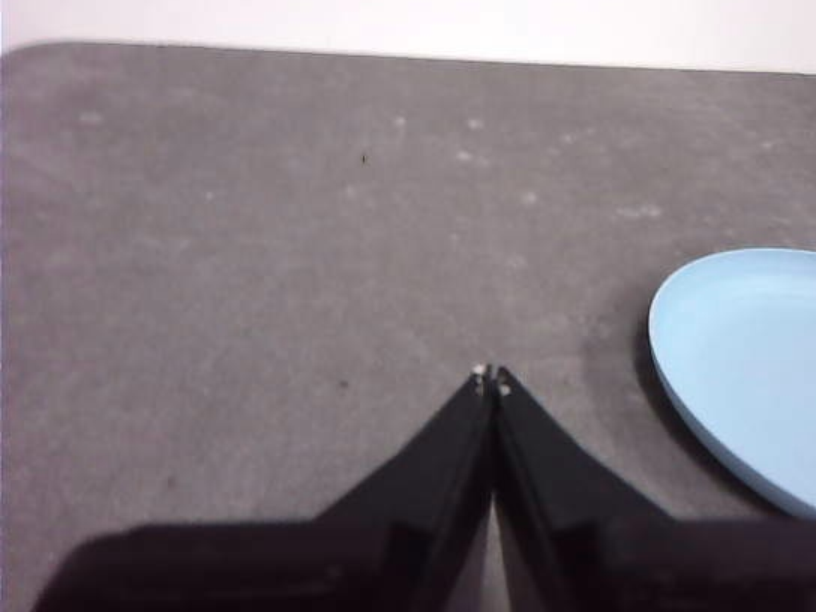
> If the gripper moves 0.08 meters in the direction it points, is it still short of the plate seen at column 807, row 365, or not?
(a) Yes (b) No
a
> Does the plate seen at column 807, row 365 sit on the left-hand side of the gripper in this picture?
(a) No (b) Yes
a
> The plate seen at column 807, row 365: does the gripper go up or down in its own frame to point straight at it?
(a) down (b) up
a
